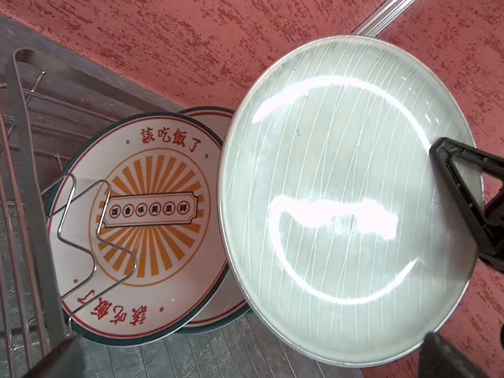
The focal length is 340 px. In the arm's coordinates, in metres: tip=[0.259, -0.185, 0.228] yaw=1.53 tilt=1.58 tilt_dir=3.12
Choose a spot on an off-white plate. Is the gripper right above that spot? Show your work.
Off-white plate: at (342, 201)
Spot straight below the gripper: below the picture
Gap right in the picture ~ 0.077 m
Gap up in the picture ~ 0.145 m
Picture right, in the arm's axes = (cos(yaw), sin(yaw)) = (cos(1.53), sin(1.53)) = (0.041, 0.999)
Picture up, in the arm's axes = (-sin(yaw), cos(yaw)) = (-0.999, 0.041)
Move = gap right * picture right + gap up * picture up = 0.077 * (0.041, 0.999) + 0.145 * (-0.999, 0.041) = (-0.142, 0.083) m
Target = tip + move = (0.259, -0.185) + (-0.142, 0.083) = (0.117, -0.102) m
Distance to move = sqrt((-0.142)**2 + 0.083**2) = 0.164 m
Lined up (within 0.02 m)? 0.164 >= 0.02, so no
